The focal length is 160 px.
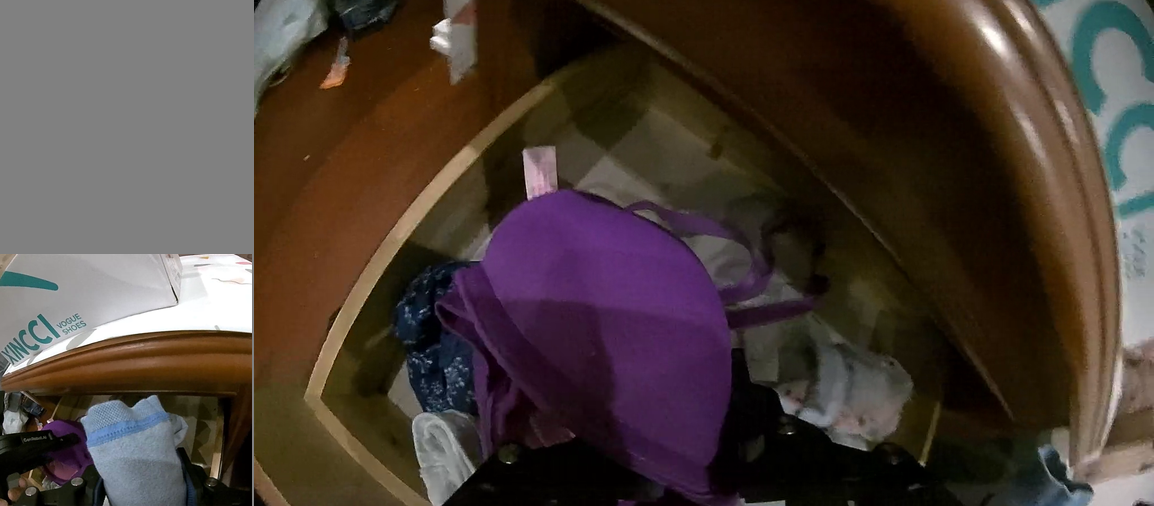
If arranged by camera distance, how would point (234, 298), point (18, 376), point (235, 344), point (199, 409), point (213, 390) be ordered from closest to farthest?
point (235, 344)
point (234, 298)
point (213, 390)
point (18, 376)
point (199, 409)

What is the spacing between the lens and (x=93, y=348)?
0.395 feet

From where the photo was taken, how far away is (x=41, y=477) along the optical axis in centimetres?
29.5

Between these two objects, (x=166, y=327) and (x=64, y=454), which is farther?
(x=64, y=454)

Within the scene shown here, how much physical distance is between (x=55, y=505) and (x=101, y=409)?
5.9 centimetres

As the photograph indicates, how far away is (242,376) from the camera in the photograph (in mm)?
71

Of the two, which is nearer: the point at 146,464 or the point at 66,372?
the point at 146,464

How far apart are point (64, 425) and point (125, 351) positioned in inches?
7.50

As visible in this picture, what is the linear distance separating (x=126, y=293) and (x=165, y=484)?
0.131 m

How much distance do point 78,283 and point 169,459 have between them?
144 millimetres

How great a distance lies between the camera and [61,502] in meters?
0.056

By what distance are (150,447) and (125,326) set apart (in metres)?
0.085

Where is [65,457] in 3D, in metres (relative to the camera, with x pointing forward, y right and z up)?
(0.214, -0.095, -0.113)

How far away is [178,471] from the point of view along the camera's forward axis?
3.09 inches

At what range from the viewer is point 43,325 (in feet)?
0.519

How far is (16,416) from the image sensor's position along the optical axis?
93.3cm

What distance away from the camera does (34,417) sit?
3.483 feet

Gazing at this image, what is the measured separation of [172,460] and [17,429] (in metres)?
1.196

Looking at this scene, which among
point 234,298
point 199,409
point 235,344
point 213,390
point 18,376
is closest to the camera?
point 235,344

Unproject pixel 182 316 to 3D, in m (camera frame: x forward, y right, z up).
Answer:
(0.093, 0.034, 0.042)

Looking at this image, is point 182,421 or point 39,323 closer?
point 39,323

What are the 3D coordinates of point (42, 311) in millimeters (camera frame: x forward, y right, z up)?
(142, -87, 74)

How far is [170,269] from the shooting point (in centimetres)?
10.8
